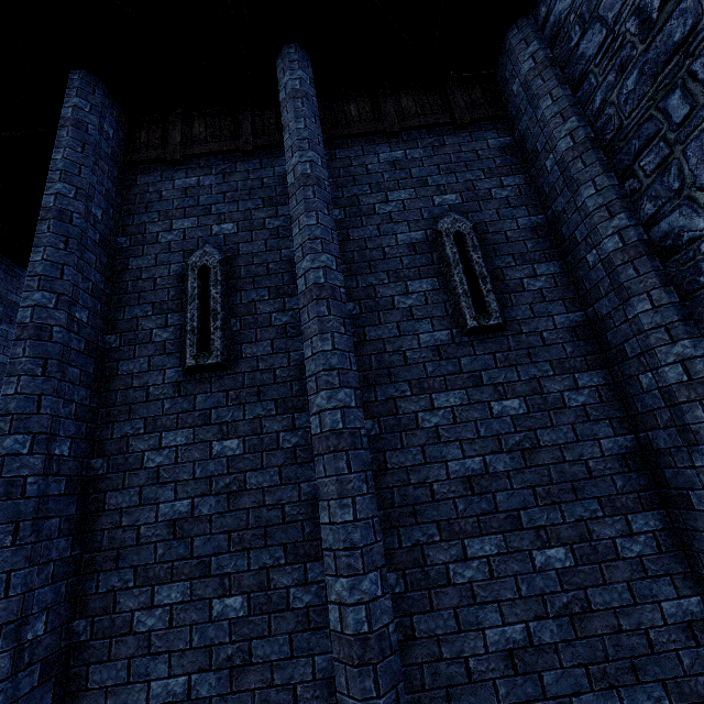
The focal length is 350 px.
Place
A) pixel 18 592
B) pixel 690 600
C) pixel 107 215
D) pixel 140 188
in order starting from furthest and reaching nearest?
pixel 140 188
pixel 107 215
pixel 690 600
pixel 18 592

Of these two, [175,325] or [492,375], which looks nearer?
[492,375]

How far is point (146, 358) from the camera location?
14.1 feet

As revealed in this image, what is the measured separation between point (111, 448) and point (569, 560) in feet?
16.2

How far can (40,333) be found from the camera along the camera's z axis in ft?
11.8

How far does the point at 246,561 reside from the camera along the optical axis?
3514mm

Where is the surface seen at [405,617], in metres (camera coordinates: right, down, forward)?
(0.50, 2.50, 3.31)

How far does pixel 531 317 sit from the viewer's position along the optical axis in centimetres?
433

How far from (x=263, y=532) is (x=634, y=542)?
145 inches

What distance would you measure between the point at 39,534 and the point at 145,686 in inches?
66.5

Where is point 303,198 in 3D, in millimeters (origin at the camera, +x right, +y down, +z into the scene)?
(-558, -1751, 4016)

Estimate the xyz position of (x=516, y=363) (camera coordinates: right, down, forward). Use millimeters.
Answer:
(1931, 136, 4133)

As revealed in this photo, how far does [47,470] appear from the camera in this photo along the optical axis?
10.9ft

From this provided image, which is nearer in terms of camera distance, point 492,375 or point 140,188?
point 492,375

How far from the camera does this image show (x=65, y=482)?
3510 millimetres

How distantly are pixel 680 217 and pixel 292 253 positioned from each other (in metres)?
4.19

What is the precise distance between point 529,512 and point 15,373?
17.2 ft

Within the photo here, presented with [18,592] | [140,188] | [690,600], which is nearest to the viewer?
[18,592]

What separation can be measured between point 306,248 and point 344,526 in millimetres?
2746

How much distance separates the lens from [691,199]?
3.25m

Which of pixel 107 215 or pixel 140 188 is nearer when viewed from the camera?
pixel 107 215

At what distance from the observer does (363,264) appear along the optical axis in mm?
4664

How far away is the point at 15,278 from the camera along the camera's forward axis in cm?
830
